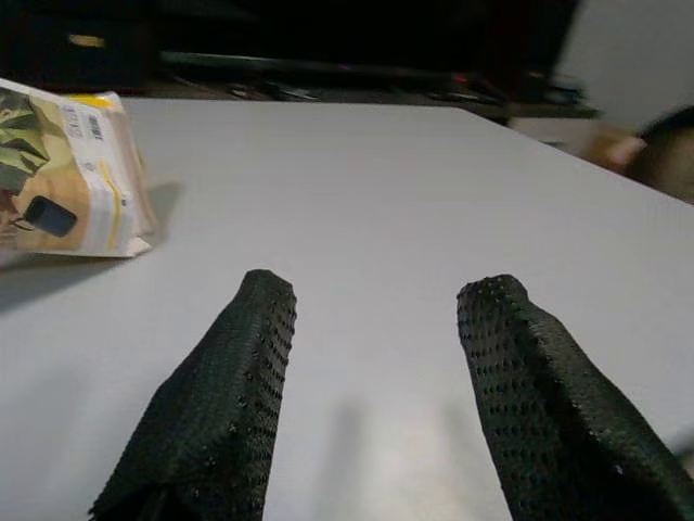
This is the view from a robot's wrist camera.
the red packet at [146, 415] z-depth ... Not in the image
the spot at [72, 207] → the spot at [558, 413] length ... 0.25 m
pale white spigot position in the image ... Can't see any pale white spigot
